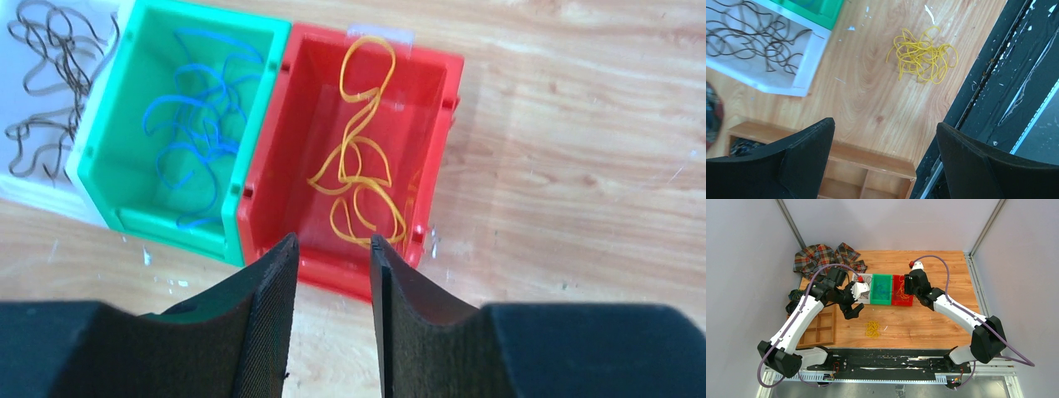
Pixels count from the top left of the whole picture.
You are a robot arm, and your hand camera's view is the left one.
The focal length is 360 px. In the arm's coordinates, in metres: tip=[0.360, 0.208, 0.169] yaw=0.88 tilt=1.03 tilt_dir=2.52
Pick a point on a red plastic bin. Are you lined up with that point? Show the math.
Red plastic bin: at (441, 124)
Going straight down, the gripper lands at: (360, 249)
Gap right in the picture ≈ 0.057 m
Gap up in the picture ≈ 0.078 m
Picture right, in the arm's axes = (cos(yaw), sin(yaw)) = (cos(0.88), sin(0.88)) = (0.637, 0.771)
Picture up, in the arm's axes = (-sin(yaw), cos(yaw)) = (-0.771, 0.637)
Move = gap right × picture right + gap up × picture up = 0.057 × (0.637, 0.771) + 0.078 × (-0.771, 0.637) = (-0.024, 0.094) m
New position = tip + move = (0.360, 0.208) + (-0.024, 0.094) = (0.336, 0.302) m
Length of the move = √((-0.024)² + 0.094²) = 0.097 m
Lined up (within 0.02 m)? 0.097 ≥ 0.02, so no
